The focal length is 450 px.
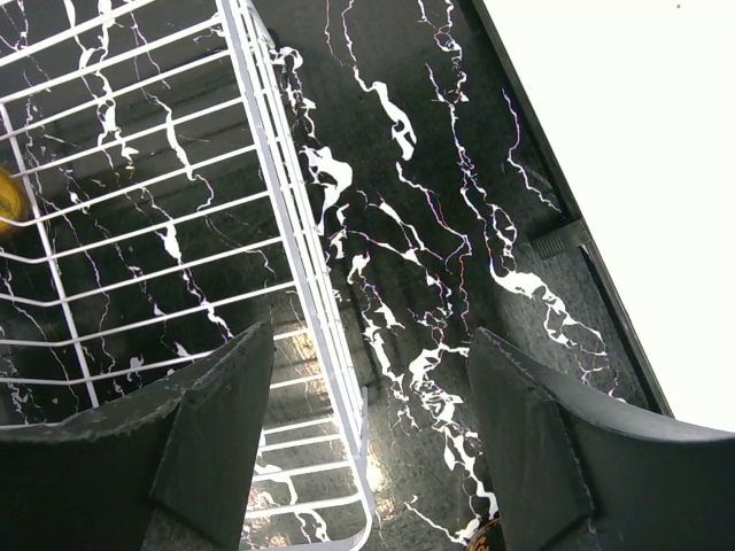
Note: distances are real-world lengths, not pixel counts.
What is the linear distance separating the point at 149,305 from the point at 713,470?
0.346 m

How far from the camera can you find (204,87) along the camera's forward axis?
301mm

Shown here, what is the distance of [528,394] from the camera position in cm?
9.1

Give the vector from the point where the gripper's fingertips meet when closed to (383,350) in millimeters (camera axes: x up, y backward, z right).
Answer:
(-28, -152, 9)

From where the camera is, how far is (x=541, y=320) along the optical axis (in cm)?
28.0

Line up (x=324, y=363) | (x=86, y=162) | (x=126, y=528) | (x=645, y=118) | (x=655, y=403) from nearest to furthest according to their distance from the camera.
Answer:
(x=126, y=528) < (x=324, y=363) < (x=645, y=118) < (x=655, y=403) < (x=86, y=162)

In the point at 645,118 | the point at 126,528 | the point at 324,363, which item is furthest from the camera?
the point at 645,118

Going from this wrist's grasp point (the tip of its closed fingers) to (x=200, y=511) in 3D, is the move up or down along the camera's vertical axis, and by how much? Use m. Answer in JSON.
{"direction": "down", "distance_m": 0.027}

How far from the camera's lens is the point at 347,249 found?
0.297 meters

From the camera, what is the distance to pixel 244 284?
0.313 metres

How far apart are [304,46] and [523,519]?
0.286m

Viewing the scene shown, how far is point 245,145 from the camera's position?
0.986 ft

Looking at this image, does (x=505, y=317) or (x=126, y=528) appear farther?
(x=505, y=317)

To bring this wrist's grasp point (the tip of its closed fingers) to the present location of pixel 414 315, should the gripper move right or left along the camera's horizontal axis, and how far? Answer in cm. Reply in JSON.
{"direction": "right", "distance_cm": 2.9}

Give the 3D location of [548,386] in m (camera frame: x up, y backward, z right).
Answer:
(-0.022, -0.092, 0.036)

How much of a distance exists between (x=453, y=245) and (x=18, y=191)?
30.8 centimetres

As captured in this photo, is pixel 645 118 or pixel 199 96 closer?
pixel 645 118

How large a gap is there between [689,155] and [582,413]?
21.5 centimetres

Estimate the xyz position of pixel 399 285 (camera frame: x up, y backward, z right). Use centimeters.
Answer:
(-0.3, -29.4, 1.8)

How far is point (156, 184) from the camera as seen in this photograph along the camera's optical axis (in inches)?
12.43

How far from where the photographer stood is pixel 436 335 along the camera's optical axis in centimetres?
29.3

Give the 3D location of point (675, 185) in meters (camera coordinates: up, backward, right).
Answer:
(0.049, -0.231, 0.158)

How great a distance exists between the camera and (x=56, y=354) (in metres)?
0.349

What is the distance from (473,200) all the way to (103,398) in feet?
1.031

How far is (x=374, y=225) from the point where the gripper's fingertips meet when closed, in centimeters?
15.3

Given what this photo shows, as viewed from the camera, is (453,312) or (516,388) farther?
(453,312)

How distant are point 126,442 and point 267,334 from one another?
0.080m
